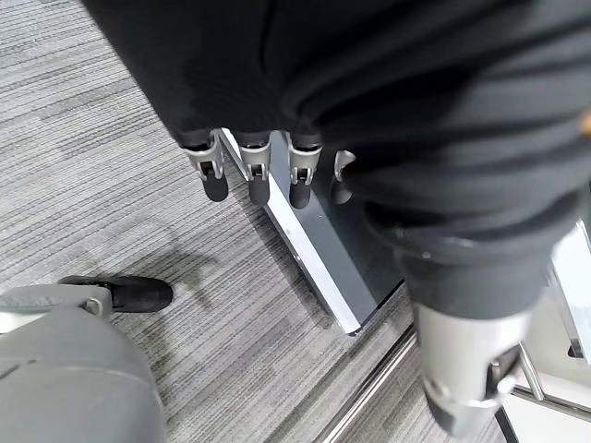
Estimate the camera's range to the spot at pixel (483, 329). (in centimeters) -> Around 5.8 cm
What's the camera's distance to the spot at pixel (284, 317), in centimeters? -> Around 66.7 cm
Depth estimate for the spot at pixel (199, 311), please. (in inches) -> Around 22.9 in
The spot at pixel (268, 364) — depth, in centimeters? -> Around 64.2 cm
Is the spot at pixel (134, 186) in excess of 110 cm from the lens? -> No
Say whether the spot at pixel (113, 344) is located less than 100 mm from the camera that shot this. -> No
